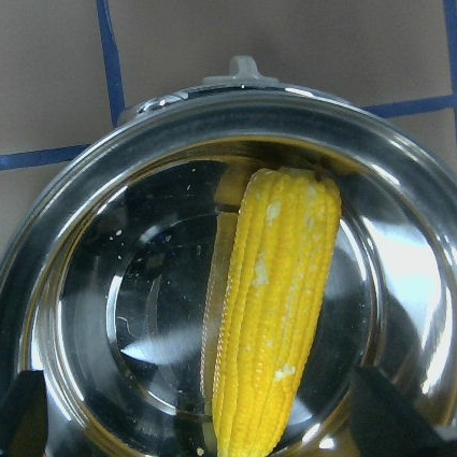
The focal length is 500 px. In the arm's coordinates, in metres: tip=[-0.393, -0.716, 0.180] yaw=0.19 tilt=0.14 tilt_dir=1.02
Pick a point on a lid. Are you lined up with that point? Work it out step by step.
Lid: at (105, 300)
Where the gripper would land: (156, 294)
Error right in the picture ~ -0.031 m
Error up in the picture ~ -0.001 m
Picture right, in the arm's axes = (cos(yaw), sin(yaw)) = (cos(0.19), sin(0.19)) = (0.982, 0.189)
Picture up, in the arm's axes = (-sin(yaw), cos(yaw)) = (-0.189, 0.982)
Move = error right * picture right + error up * picture up = -0.031 * (0.982, 0.189) + (-0.001) * (-0.189, 0.982) = (-0.030, -0.007) m
New position = tip + move = (-0.393, -0.716) + (-0.030, -0.007) = (-0.423, -0.723) m
Length of the move = sqrt((-0.030)**2 + (-0.007)**2) = 0.031 m
Lined up (within 0.02 m)? 0.031 >= 0.02, so no
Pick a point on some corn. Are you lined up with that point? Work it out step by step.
Corn: at (289, 212)
Where the gripper would land: (156, 294)
Error right in the picture ~ 0.063 m
Error up in the picture ~ 0.050 m
Picture right, in the arm's axes = (cos(yaw), sin(yaw)) = (cos(0.19), sin(0.19)) = (0.982, 0.189)
Picture up, in the arm's axes = (-sin(yaw), cos(yaw)) = (-0.189, 0.982)
Move = error right * picture right + error up * picture up = 0.063 * (0.982, 0.189) + 0.050 * (-0.189, 0.982) = (0.052, 0.061) m
New position = tip + move = (-0.393, -0.716) + (0.052, 0.061) = (-0.341, -0.655) m
Length of the move = sqrt(0.052**2 + 0.061**2) = 0.080 m
Lined up (within 0.02 m)? 0.080 >= 0.02, so no
